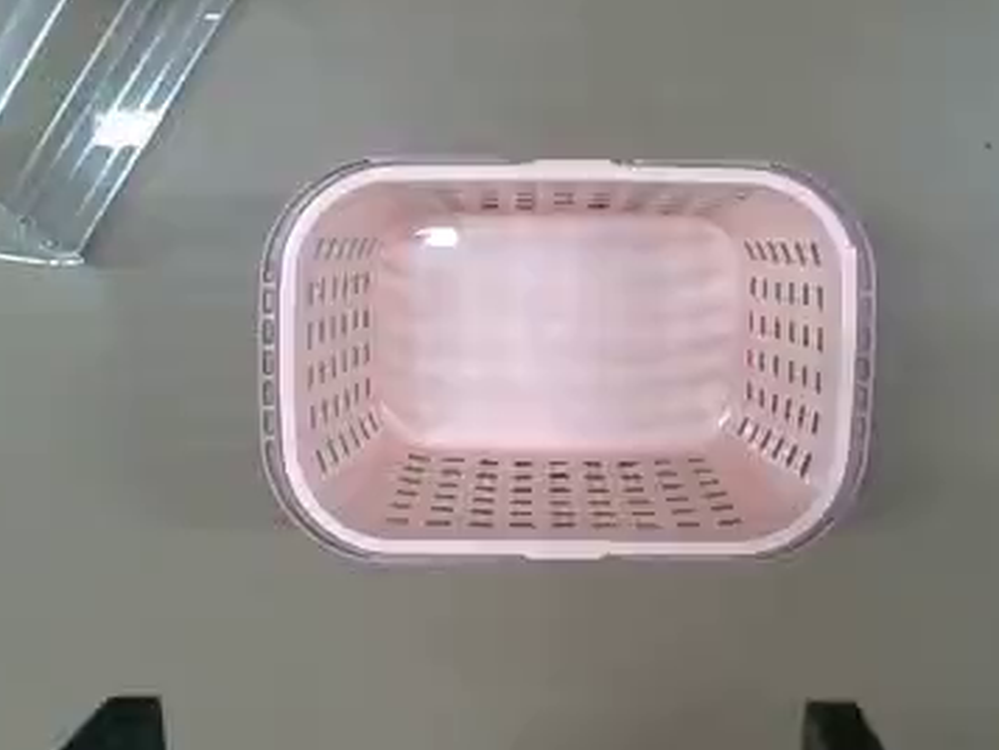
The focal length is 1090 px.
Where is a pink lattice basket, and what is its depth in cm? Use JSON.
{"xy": [569, 507], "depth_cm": 60.9}
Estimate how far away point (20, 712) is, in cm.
73.0
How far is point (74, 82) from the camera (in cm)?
67.7
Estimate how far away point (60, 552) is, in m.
0.718
